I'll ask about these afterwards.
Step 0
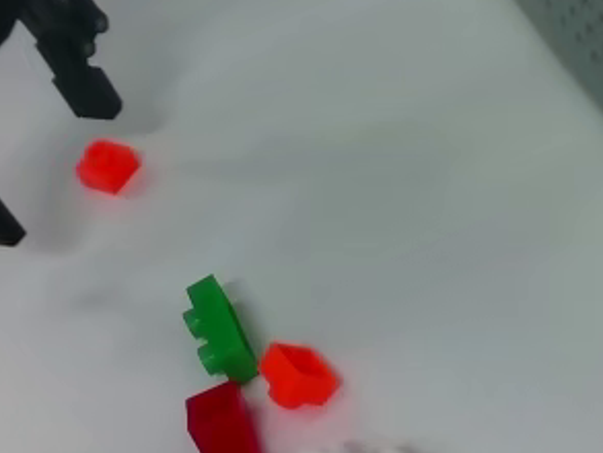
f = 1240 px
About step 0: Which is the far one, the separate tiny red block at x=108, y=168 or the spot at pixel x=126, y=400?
the separate tiny red block at x=108, y=168
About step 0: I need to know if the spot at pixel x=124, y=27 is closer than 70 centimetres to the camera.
yes
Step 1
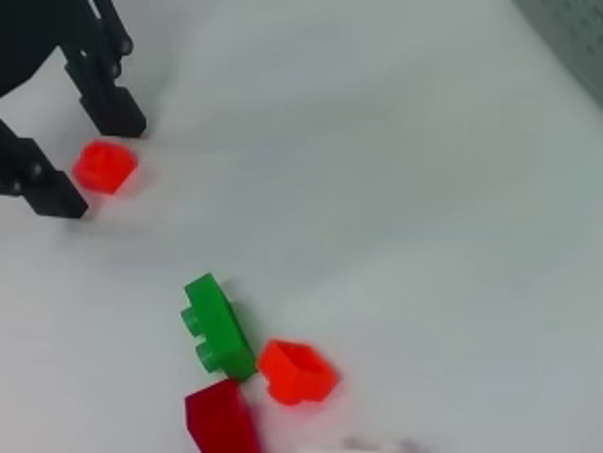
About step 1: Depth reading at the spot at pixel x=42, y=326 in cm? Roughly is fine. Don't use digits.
forty-one centimetres
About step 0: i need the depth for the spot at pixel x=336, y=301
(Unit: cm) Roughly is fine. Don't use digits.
thirty-seven centimetres
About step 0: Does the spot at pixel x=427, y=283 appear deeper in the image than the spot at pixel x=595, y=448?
yes
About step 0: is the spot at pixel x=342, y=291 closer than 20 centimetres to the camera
no
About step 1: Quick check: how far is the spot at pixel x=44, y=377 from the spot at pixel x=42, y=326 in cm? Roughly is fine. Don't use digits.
two centimetres
